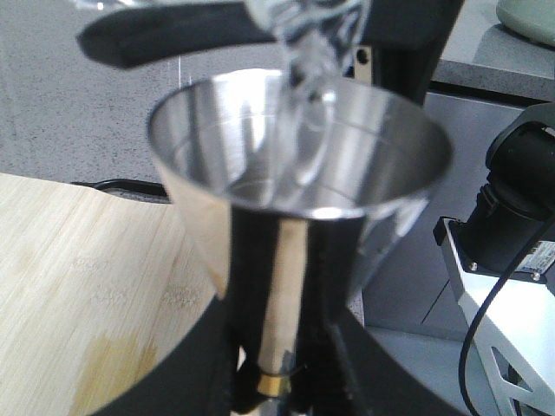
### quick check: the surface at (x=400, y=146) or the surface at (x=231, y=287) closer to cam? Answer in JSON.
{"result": "surface at (x=231, y=287)"}

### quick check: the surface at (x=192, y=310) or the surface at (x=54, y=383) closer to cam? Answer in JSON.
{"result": "surface at (x=54, y=383)"}

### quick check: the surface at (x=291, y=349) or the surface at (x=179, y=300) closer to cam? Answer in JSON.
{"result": "surface at (x=291, y=349)"}

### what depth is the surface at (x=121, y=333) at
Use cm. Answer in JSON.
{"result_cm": 23.7}

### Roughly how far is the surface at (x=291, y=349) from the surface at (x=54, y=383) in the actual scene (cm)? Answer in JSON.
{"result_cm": 18.3}

